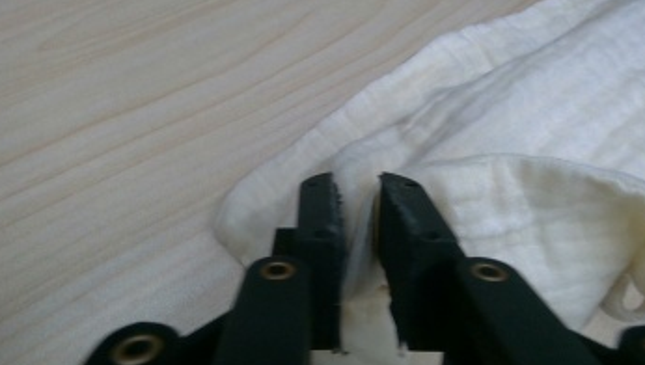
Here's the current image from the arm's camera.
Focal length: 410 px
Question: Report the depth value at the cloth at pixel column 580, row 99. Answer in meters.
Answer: 0.124

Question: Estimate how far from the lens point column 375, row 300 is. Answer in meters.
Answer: 0.096

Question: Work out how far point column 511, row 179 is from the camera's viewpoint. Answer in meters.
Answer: 0.101

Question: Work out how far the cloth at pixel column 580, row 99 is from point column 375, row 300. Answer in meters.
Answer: 0.090

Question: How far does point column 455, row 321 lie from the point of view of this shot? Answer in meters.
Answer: 0.070

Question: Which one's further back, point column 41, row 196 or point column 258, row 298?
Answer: point column 41, row 196

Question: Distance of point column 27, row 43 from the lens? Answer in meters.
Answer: 0.173

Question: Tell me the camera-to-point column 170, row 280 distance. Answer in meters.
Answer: 0.128

